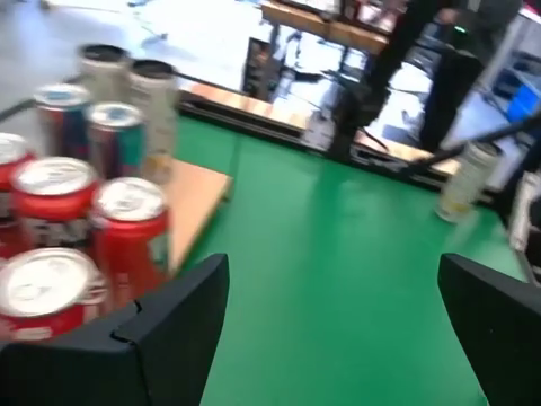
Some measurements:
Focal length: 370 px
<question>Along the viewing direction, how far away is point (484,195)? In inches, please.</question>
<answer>30.1in.</answer>
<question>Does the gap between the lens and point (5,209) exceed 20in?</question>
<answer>No.</answer>
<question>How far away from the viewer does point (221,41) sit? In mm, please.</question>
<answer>3508mm.</answer>
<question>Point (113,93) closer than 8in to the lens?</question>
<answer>No.</answer>
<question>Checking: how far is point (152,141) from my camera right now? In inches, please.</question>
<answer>18.8in.</answer>
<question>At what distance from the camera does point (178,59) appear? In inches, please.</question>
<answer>115.9in.</answer>
